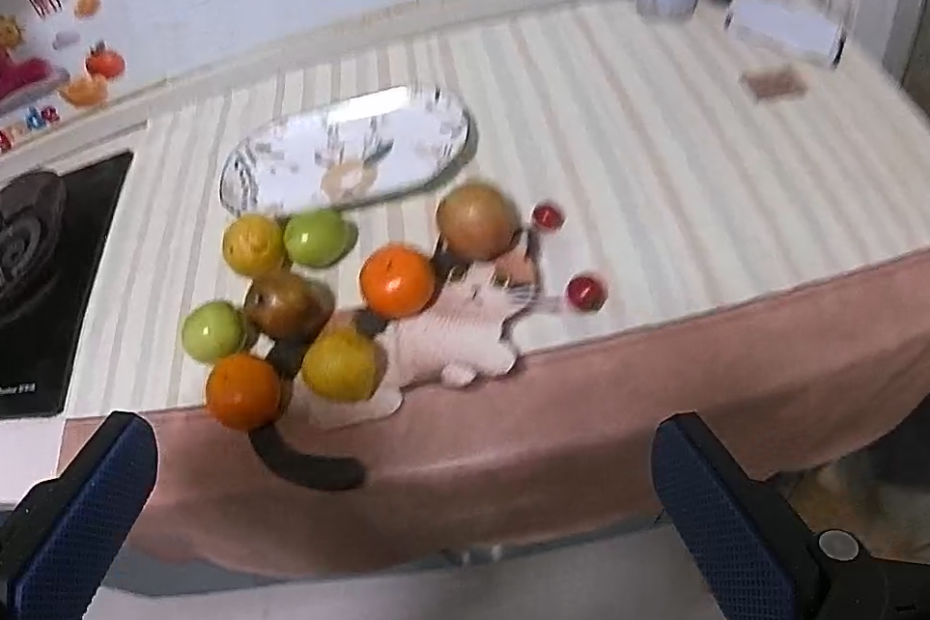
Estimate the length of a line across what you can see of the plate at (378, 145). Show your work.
Physical size ~ 28.5 cm
Opposite edges: (219, 191), (469, 119)
Size in the image = sqrt((469 - 219)**2 + (191 - 119)**2) = 260 px
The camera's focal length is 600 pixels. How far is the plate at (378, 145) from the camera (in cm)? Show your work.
Distance = focal length * physical size / size in the image = 600 * 28.5 / 260 = 65.8 cm
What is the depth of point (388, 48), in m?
0.772
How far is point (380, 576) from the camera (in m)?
1.084
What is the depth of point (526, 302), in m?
0.492
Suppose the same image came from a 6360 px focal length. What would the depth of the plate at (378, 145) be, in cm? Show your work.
Distance = focal length * physical size / size in the image = 6360 * 28.5 / 260 = 697.2 cm
